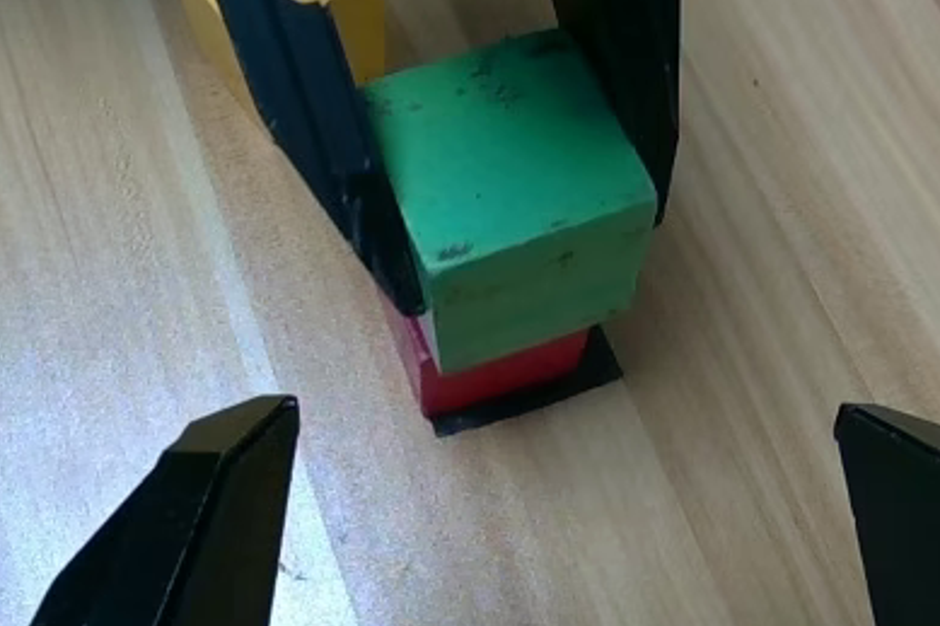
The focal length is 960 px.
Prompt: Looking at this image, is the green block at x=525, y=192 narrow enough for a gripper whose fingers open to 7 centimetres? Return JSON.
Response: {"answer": true}

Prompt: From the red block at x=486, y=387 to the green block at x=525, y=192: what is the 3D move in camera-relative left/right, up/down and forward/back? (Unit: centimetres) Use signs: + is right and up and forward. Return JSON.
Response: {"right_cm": 1, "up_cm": 3, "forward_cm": -7}

